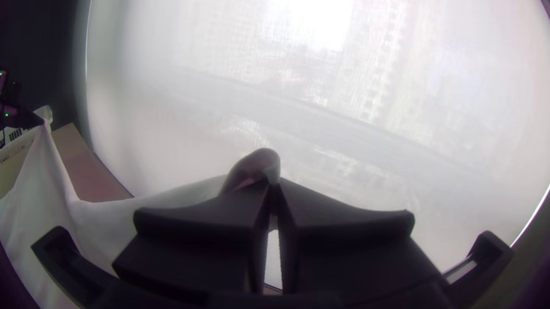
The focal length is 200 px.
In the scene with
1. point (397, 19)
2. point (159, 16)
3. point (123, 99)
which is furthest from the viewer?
point (123, 99)

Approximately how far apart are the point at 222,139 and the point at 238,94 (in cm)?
11.2

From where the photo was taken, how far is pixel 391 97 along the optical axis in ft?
0.961

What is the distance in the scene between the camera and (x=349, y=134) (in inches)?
13.25

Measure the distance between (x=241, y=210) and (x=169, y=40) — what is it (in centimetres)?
47.6

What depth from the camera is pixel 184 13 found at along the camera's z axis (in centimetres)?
35.3

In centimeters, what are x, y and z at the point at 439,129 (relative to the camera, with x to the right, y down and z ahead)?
(30.8, -0.3, 27.6)

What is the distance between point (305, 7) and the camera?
287 mm

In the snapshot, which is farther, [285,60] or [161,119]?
[161,119]

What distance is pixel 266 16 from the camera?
12.27 inches

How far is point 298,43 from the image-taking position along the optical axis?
31.3 centimetres

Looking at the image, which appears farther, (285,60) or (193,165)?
(193,165)

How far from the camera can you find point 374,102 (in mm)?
305

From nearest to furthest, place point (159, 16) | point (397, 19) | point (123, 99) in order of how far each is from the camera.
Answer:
point (397, 19) < point (159, 16) < point (123, 99)

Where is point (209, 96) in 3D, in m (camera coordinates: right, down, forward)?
(-0.140, -0.074, 0.399)

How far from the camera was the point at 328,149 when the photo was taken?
35.7cm

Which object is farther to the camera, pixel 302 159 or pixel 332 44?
pixel 302 159

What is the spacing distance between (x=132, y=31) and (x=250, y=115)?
18.27 inches

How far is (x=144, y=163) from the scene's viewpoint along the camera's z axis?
556 mm

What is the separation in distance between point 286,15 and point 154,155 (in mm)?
523

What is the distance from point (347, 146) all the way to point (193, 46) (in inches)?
14.86

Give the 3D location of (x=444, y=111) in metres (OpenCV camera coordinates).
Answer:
(0.312, -0.037, 0.263)

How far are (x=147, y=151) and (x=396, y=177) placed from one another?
0.675 m
